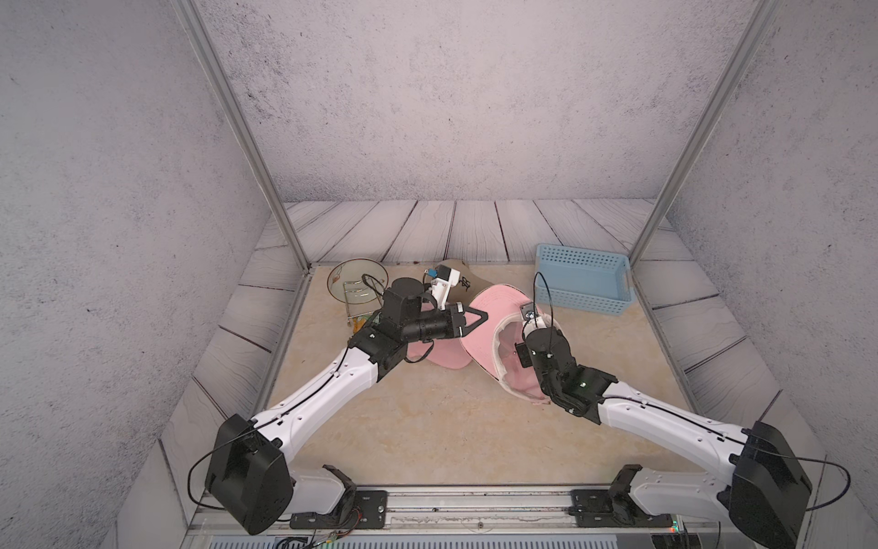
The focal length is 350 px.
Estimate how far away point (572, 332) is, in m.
1.054
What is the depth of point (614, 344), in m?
1.024
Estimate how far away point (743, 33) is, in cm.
75.2
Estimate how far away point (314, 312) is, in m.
1.110
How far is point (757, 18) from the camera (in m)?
0.722
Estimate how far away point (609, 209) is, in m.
1.108
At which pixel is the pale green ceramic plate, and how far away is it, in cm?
(345, 282), 100.6 cm
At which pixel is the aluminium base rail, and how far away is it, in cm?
(368, 517), 73.2 cm
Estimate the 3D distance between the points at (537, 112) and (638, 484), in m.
0.852
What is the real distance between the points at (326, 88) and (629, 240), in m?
1.043
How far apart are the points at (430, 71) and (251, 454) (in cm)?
84.5
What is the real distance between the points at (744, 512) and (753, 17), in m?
0.943
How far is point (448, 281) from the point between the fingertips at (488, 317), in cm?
11.6
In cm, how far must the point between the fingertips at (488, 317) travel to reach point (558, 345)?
17.0
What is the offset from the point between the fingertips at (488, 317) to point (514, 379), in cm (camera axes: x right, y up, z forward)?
6.7, -14.7, 7.3
